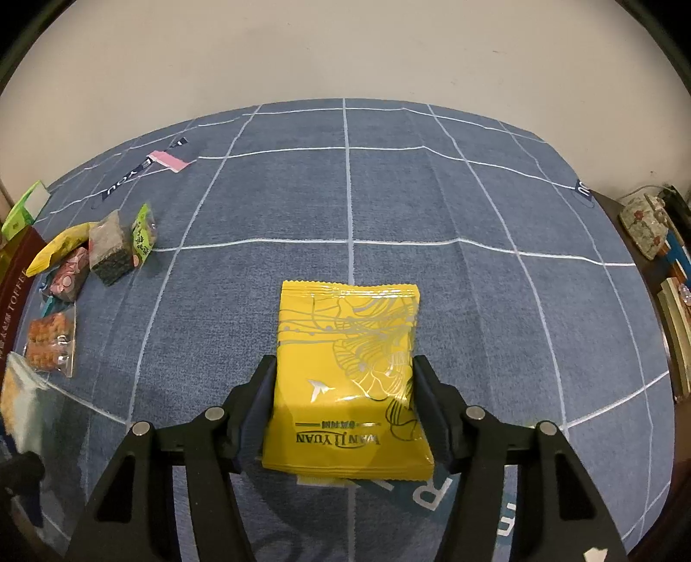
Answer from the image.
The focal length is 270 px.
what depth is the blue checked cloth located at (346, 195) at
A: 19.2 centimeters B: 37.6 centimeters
A
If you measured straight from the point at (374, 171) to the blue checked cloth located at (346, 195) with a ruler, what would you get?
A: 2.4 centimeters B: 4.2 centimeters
B
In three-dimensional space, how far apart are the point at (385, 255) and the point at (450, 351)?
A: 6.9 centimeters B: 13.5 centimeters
A
